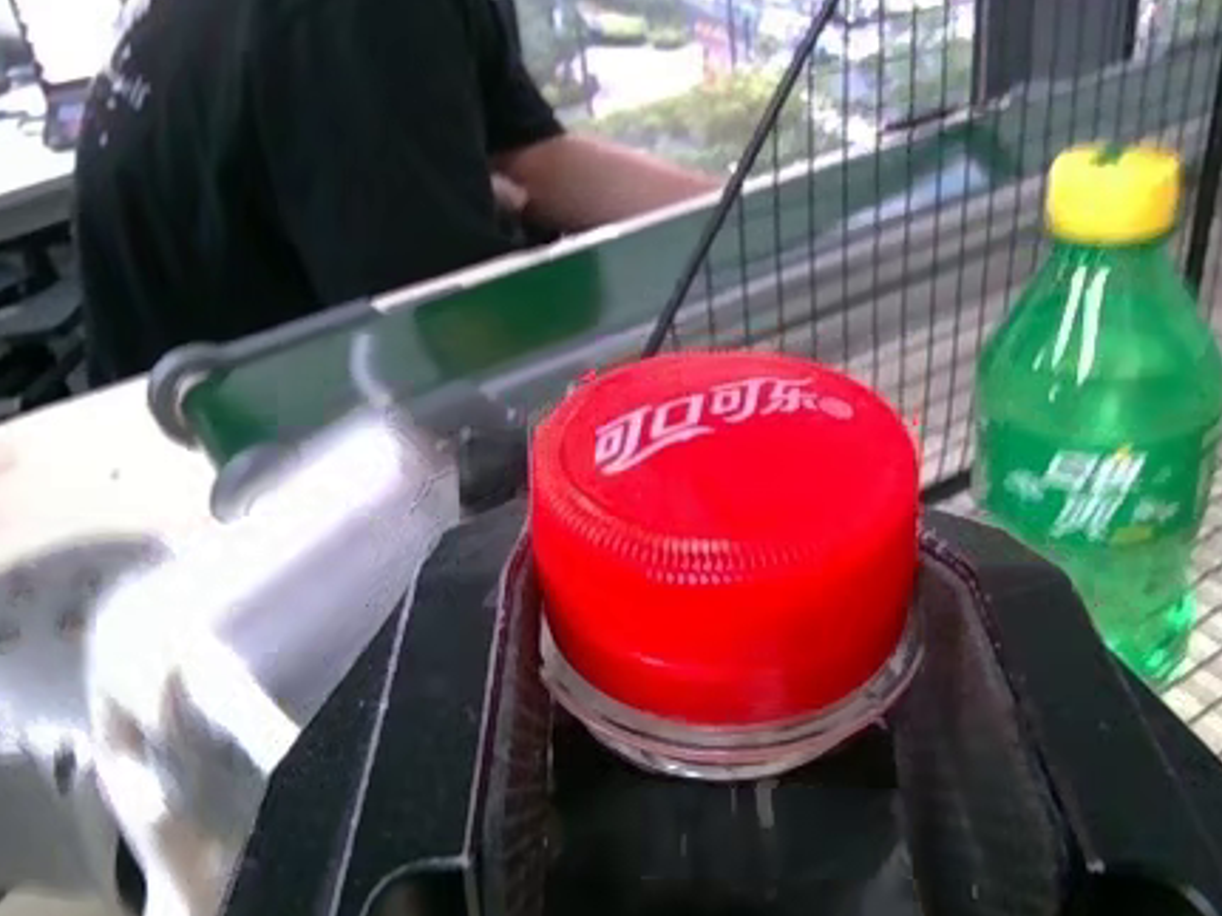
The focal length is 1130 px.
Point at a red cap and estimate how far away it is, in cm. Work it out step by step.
Position in the image: (721, 528)
Opposite edges: (534, 540), (917, 540)
Apparent size = 917 - 534 = 383 px
Real size ~ 2.7 cm
Depth = focal length * real size / apparent size = 1130 * 2.7 / 383 = 8.0 cm
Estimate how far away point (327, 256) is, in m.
0.767
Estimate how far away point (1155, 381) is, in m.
0.260
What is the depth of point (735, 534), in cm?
7.3
